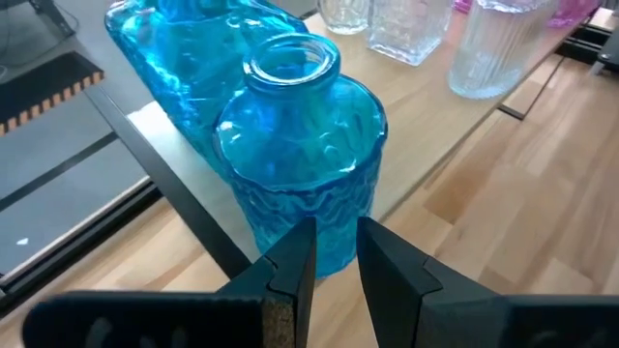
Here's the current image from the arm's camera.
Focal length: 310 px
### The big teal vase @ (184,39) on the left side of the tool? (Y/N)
Y

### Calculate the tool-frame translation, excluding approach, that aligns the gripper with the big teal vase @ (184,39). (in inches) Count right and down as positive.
[-2.7, -2.6]

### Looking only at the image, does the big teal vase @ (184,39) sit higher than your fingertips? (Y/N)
Y

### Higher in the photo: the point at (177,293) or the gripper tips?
the gripper tips

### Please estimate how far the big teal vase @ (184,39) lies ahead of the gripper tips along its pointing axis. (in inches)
2.4

